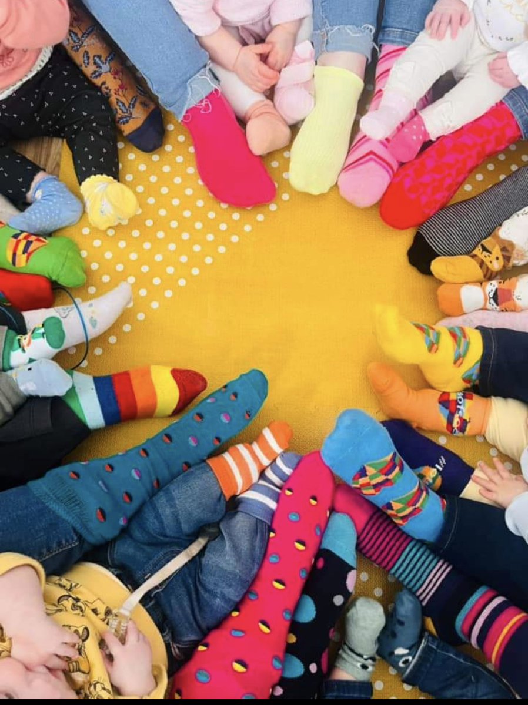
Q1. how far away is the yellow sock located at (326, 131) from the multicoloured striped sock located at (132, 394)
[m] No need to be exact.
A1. Somewhere around 0.49 m.

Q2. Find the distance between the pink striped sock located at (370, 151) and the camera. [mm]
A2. 1552 mm from the camera.

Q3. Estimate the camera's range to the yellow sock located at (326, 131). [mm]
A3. 1559 mm from the camera.

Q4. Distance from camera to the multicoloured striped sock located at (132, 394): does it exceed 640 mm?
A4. Yes

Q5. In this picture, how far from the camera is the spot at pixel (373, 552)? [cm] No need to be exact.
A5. About 142 cm from the camera.

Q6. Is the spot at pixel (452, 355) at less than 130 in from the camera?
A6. Yes

